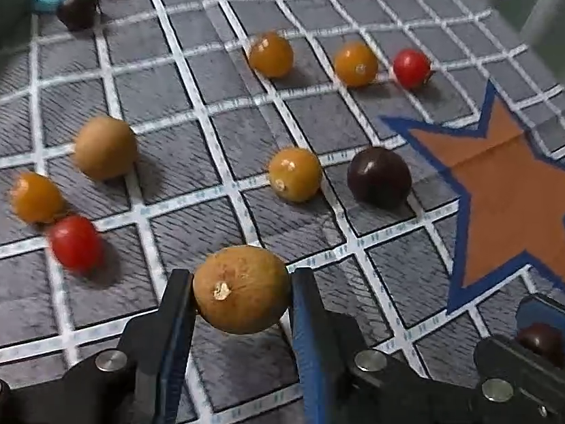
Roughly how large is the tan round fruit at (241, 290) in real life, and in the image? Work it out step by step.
True size ≈ 2.6 cm
Opposite edges: (194, 296), (289, 284)
Size in pixels = √((289 - 194)² + (296 - 284)²) = 96 px
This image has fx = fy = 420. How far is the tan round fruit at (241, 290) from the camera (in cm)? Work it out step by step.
Distance = focal length · true size / size in pixels = 420 · 2.6 / 96 = 11.4 cm
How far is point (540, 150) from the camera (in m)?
0.213
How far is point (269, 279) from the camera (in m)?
0.109
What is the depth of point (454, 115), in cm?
21.9
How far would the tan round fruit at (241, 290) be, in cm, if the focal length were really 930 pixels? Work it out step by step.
Distance = focal length · true size / size in pixels = 930 · 2.6 / 96 = 25.2 cm
